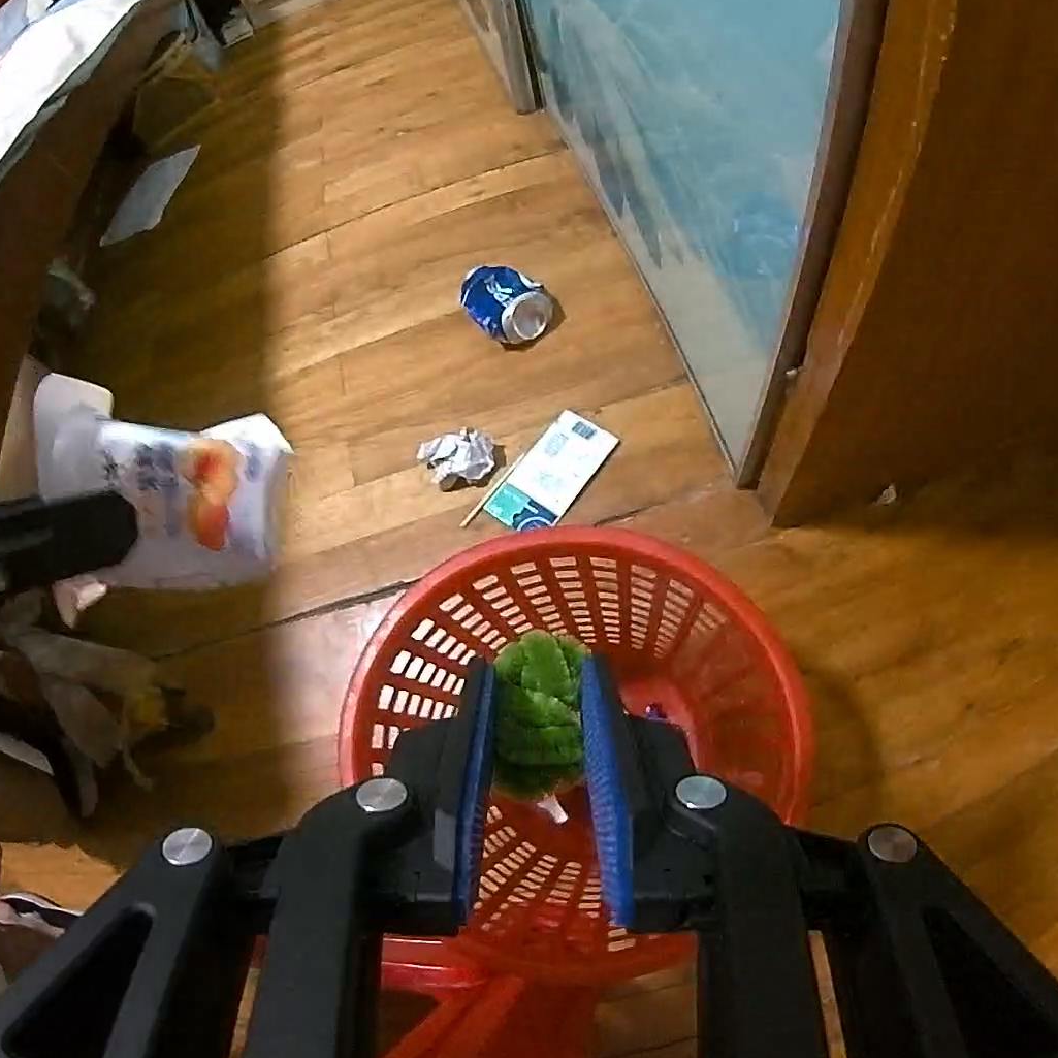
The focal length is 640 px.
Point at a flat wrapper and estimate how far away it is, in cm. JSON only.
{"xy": [554, 483], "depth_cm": 66.0}
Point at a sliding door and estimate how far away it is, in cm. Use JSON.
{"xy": [637, 69], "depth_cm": 43.4}
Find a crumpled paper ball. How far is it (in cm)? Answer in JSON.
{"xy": [457, 458], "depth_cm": 65.9}
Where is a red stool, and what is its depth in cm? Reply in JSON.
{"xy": [493, 1030], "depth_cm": 31.1}
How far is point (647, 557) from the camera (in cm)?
36.7
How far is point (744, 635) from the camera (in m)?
0.350
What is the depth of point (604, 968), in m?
0.283
